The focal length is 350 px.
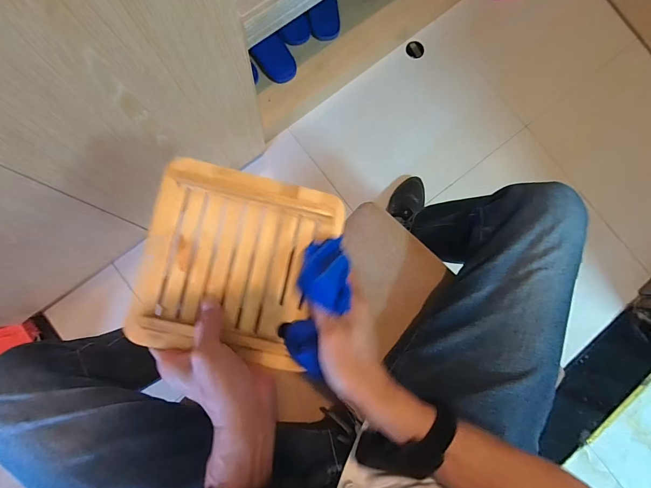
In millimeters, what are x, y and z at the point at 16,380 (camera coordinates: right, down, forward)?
(-373, 165, 418)

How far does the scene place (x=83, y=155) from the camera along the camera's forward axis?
505 millimetres

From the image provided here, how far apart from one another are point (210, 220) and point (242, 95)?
0.396 m

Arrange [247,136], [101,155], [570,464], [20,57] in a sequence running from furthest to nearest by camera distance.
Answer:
1. [570,464]
2. [247,136]
3. [101,155]
4. [20,57]

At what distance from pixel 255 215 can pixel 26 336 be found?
85.5 cm

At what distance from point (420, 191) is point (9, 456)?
96.7 cm

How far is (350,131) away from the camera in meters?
1.020

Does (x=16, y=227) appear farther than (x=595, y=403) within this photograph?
No

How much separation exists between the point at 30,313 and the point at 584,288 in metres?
1.530

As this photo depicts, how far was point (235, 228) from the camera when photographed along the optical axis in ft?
1.163

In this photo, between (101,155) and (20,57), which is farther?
(101,155)

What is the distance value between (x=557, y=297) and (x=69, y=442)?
594 millimetres

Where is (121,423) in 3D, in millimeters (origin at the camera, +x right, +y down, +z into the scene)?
(-233, 206, 396)

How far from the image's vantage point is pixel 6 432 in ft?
1.248

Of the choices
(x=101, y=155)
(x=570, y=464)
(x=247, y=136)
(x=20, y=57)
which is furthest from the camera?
(x=570, y=464)

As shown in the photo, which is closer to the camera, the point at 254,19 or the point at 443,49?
the point at 254,19

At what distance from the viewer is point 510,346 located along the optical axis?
16.43 inches

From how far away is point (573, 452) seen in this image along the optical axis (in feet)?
3.287

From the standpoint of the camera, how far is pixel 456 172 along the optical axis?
1042mm

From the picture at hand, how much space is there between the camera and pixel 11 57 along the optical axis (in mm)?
335

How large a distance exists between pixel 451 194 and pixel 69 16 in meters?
0.960

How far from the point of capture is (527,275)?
434 millimetres

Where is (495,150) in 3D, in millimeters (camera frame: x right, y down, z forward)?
(505, -278, 1028)
